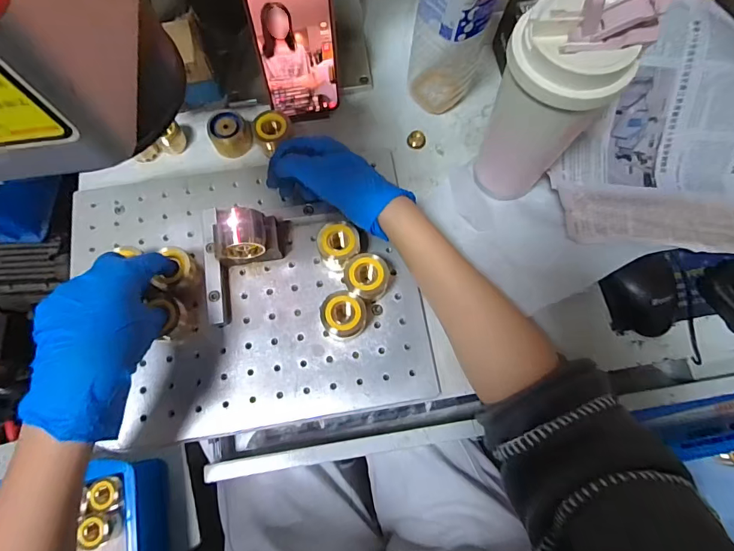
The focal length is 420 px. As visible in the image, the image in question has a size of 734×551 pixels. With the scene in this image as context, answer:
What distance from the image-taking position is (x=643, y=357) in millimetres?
407

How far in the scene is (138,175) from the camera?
457mm

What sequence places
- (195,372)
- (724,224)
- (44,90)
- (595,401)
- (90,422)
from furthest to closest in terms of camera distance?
(724,224) > (195,372) > (595,401) > (90,422) > (44,90)

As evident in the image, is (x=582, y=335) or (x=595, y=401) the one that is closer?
(x=595, y=401)

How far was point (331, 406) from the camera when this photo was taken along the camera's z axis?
0.388 meters

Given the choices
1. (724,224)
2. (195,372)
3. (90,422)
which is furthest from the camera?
(724,224)

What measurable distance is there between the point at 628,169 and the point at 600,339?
185 mm

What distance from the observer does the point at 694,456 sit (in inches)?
27.30

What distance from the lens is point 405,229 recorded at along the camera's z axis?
0.367m

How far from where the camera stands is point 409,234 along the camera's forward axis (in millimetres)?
366

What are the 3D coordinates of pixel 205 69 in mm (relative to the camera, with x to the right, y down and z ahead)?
(-170, -217, 439)

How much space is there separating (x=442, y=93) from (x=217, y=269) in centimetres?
31.9

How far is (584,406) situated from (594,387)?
0.020 meters

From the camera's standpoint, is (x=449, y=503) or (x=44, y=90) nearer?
(x=44, y=90)

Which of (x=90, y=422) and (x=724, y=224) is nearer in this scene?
(x=90, y=422)

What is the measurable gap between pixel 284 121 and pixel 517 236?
0.885ft

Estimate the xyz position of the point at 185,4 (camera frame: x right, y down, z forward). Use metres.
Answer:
(-0.165, -0.247, 0.380)

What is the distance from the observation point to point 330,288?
1.357 feet

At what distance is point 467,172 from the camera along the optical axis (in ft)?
1.488

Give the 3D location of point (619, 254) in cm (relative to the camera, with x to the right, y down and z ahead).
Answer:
(24.2, -2.0, 40.0)

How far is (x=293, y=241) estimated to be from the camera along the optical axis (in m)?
0.428

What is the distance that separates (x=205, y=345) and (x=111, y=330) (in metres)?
0.130

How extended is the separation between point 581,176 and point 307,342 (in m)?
0.326
